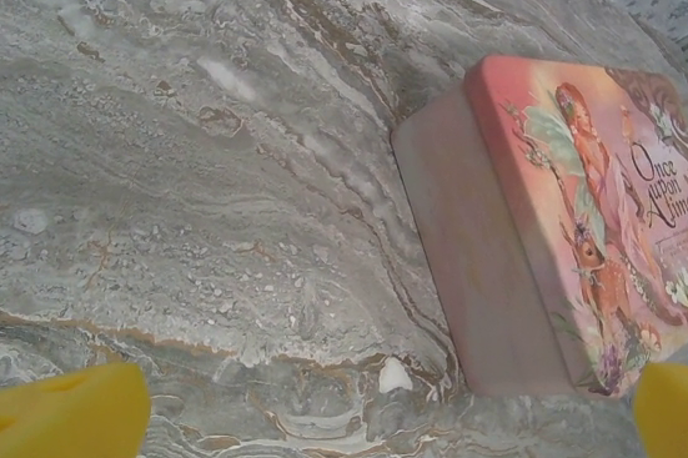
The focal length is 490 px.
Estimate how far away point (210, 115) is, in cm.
24.5
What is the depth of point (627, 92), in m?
0.339
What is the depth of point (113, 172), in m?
0.210
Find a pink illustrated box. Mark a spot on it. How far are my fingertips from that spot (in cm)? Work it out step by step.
Where the fingertips would meet: at (390, 390), depth ~ 9.3 cm
Pink illustrated box: at (583, 246), depth ~ 24.5 cm
Ahead = object depth - fingertip depth = 24.5 - 9.3 = 15.2 cm
Right of the fingertips ~ 9.9 cm
Down from the fingertips ~ -1.5 cm
Total distance = sqrt(ahead**2 + right**2 + down**2) = sqrt(15.2**2 + 9.9**2 + (-1.5)**2) = 18.2 cm
